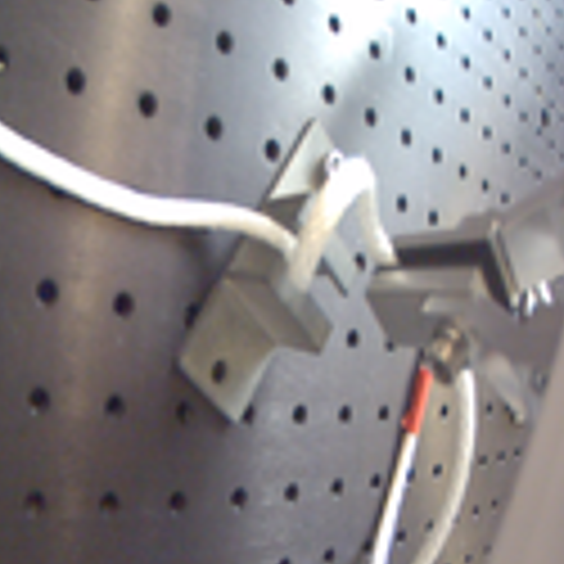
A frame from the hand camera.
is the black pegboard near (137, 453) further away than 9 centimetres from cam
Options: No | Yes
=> Yes
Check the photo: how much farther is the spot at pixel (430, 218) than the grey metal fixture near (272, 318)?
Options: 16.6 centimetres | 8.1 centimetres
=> 8.1 centimetres
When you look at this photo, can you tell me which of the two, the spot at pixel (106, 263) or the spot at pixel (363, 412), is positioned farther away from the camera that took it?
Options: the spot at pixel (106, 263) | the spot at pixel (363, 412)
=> the spot at pixel (363, 412)
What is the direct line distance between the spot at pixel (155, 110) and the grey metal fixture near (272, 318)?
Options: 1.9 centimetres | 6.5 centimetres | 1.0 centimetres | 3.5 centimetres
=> 6.5 centimetres
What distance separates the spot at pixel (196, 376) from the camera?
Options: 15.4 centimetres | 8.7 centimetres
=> 15.4 centimetres
